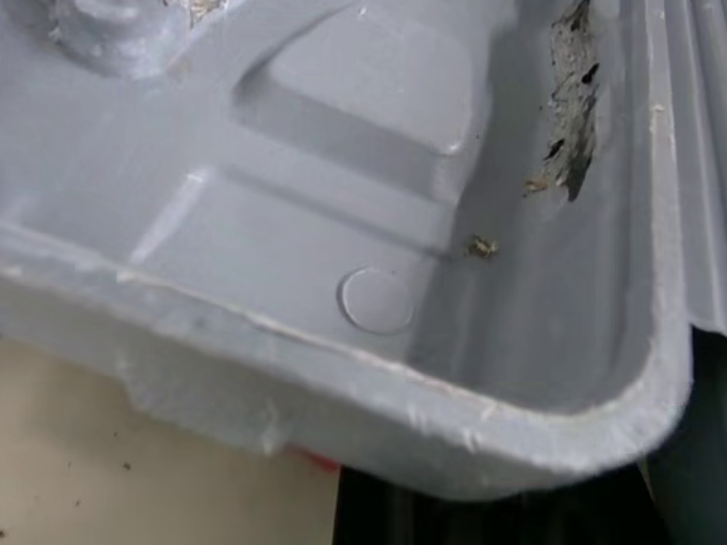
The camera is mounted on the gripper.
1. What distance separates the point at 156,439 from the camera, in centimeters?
Looks like 10.0 centimeters.
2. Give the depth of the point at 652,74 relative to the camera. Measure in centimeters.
About 7.7 centimeters.
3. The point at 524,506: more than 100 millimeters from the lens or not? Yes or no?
No
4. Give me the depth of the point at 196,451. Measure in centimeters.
Roughly 10.1 centimeters.
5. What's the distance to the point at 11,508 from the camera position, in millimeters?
Looks like 92 millimeters.
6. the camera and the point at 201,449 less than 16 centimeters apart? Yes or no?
Yes
